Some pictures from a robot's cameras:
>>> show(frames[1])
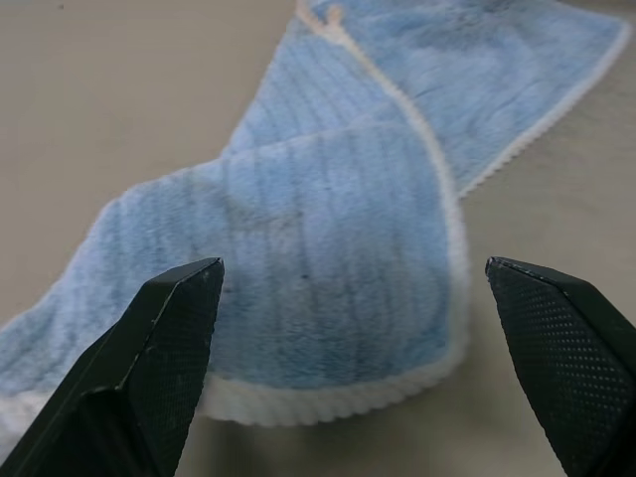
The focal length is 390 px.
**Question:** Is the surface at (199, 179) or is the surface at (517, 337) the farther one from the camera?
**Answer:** The surface at (199, 179).

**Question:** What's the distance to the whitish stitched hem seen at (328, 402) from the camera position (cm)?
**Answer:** Roughly 10.1 centimeters.

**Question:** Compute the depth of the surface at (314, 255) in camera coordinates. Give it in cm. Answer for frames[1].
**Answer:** Roughly 11.4 centimeters.

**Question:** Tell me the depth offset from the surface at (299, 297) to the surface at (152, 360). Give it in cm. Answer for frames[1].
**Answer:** Roughly -4.5 centimeters.

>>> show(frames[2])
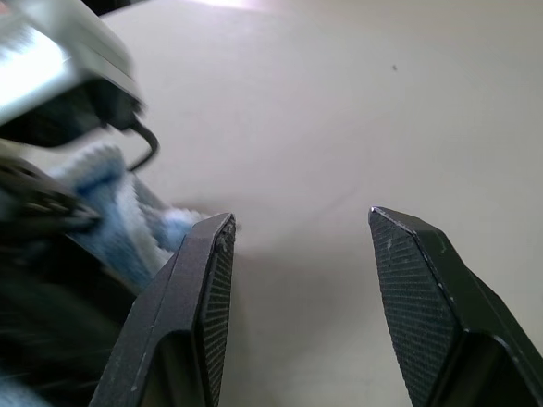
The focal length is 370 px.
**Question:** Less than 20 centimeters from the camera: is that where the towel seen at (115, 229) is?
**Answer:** Yes.

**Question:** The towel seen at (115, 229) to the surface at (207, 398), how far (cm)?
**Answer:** Roughly 9.3 centimeters.

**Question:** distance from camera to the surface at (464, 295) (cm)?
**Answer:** Roughly 6.3 centimeters.

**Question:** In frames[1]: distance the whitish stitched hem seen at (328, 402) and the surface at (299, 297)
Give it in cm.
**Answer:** Roughly 2.9 centimeters.

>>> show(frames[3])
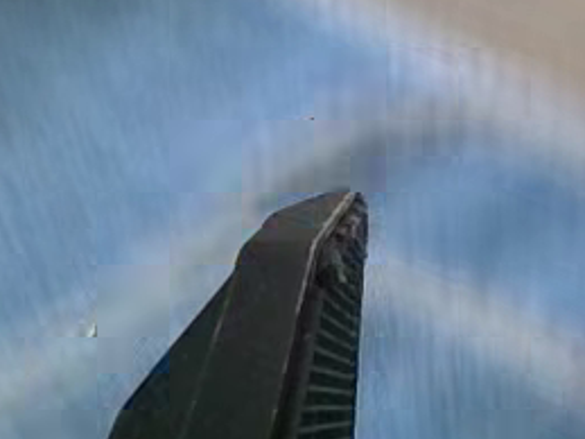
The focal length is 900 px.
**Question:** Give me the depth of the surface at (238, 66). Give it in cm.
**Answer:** Roughly 21.7 centimeters.

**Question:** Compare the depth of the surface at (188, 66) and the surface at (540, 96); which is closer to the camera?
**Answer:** The surface at (540, 96).

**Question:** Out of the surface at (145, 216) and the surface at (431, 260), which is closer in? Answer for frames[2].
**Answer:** The surface at (431, 260).

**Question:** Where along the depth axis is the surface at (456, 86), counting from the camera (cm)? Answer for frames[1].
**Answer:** Roughly 16.8 centimeters.

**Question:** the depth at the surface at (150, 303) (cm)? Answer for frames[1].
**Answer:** Roughly 7.1 centimeters.

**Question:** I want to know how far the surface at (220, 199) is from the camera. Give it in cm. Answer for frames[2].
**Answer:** Roughly 22.3 centimeters.

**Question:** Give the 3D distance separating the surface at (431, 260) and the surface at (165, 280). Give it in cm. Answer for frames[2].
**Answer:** Roughly 5.1 centimeters.

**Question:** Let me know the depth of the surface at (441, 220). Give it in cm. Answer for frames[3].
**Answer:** Roughly 16.4 centimeters.

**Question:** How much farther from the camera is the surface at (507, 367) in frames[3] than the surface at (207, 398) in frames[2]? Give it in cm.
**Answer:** 7.1 centimeters.

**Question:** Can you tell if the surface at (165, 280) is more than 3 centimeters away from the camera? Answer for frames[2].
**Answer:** Yes.

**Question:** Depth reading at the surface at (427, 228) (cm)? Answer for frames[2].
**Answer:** Roughly 7.8 centimeters.

